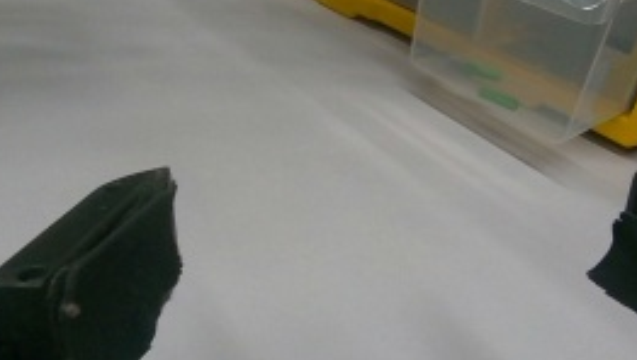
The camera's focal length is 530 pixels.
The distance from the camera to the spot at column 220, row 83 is three hundred forty-nine millimetres.
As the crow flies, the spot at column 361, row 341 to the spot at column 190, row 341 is fifty-nine millimetres.
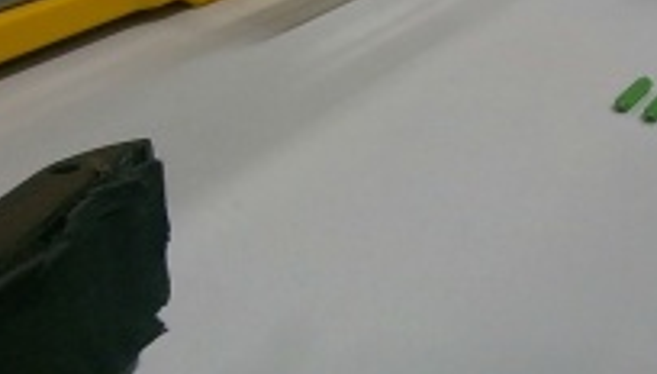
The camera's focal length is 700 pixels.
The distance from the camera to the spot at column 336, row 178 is two hundred forty-three millimetres.
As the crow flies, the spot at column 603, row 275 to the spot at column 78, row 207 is one hundred sixty millimetres.
